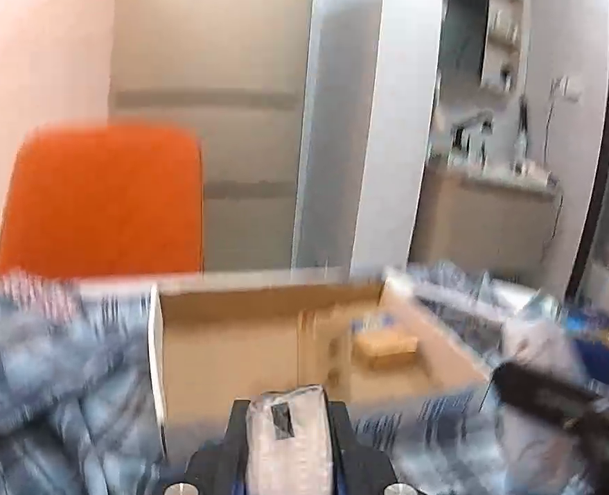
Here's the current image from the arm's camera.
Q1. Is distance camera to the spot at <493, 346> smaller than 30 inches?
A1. yes

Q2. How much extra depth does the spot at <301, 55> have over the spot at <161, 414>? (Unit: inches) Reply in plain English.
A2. About 34.1 inches.

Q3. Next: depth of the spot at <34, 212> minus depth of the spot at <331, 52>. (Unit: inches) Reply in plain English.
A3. About -35.5 inches.

